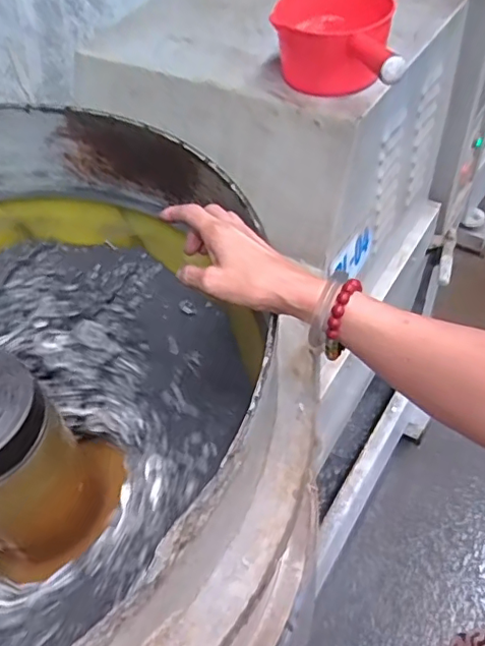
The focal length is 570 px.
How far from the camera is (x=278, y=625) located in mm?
669

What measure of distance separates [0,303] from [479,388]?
67.9 cm

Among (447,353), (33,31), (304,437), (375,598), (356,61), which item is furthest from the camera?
(33,31)

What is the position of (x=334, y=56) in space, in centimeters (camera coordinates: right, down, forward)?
(10.8, -31.4, 68.7)

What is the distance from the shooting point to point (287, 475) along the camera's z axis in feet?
1.666

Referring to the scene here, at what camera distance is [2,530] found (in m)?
0.714

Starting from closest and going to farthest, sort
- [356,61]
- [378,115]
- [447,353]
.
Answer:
[447,353] → [356,61] → [378,115]

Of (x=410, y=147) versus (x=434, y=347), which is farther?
(x=410, y=147)

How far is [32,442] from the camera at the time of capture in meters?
0.618

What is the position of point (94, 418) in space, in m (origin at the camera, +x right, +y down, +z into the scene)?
(-0.231, 0.149, 0.883)

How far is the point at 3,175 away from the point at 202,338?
36.7 cm

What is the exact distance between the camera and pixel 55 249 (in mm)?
855

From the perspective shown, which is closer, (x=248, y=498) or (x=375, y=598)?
(x=248, y=498)

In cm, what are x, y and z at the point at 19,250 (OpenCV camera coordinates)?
(-33.2, -10.7, 86.1)

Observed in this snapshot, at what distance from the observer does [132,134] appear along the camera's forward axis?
0.697 meters

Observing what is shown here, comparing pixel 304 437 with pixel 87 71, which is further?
pixel 87 71

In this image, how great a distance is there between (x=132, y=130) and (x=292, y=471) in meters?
0.442

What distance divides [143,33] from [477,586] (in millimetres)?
1511

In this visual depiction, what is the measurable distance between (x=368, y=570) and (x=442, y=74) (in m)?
1.241

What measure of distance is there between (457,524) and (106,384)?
1218 millimetres

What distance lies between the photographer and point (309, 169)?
713 millimetres

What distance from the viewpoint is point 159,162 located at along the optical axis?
2.293 ft

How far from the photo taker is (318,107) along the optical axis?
0.725 metres
